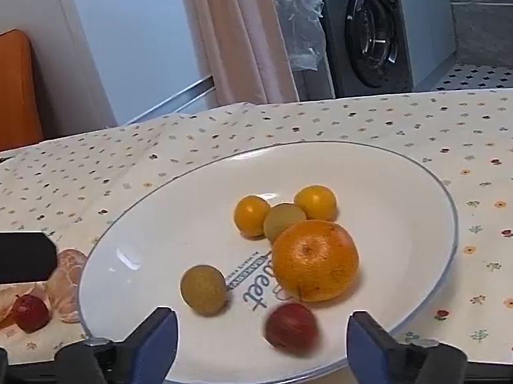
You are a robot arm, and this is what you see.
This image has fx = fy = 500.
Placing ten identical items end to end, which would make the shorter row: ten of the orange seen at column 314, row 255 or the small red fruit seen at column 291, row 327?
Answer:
The small red fruit.
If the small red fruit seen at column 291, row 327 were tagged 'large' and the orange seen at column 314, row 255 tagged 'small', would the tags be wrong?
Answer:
Yes.
